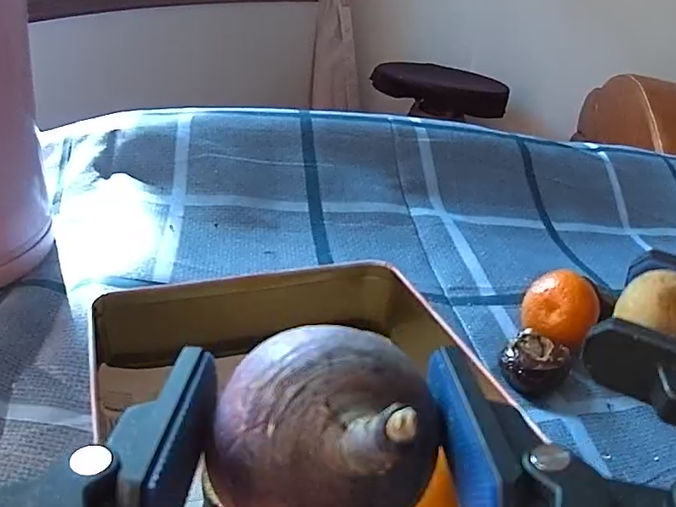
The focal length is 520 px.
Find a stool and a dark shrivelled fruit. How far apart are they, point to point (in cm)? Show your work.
Stool: pixel (439, 83), depth ≈ 201.3 cm
Dark shrivelled fruit: pixel (537, 360), depth ≈ 24.4 cm
Offset across the image ≈ 74.4 cm
Depth offset = 201.3 - 24.4 = 176.9 cm
Total distance = sqrt(offset across the image^2 + depth offset^2) = sqrt(74.4^2 + 176.9^2) = 191.9 cm
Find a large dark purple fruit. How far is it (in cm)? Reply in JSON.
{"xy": [324, 449], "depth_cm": 8.7}
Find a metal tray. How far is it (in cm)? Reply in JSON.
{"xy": [252, 300], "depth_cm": 24.7}
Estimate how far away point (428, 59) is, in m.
2.491
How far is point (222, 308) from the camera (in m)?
0.243
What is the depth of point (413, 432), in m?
0.085
